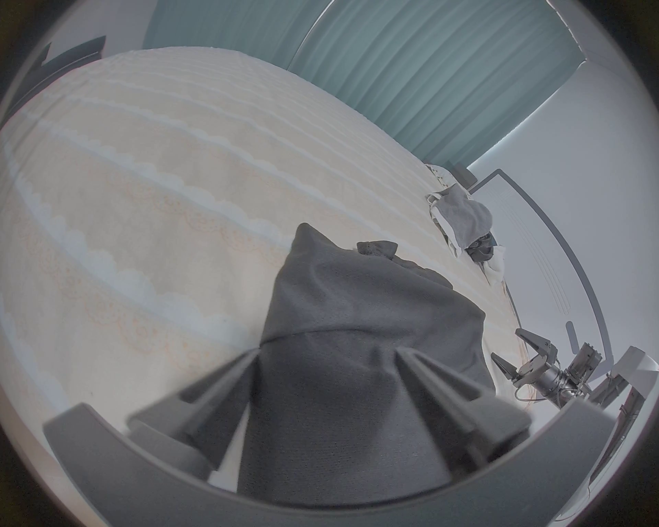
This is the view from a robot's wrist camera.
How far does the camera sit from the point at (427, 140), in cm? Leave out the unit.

121.8

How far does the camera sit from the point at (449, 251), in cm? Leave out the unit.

36.9

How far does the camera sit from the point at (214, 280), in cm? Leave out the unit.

9.1

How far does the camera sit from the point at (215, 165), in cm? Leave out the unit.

12.8

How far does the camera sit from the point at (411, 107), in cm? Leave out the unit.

102.4

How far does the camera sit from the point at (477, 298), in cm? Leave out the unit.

35.0

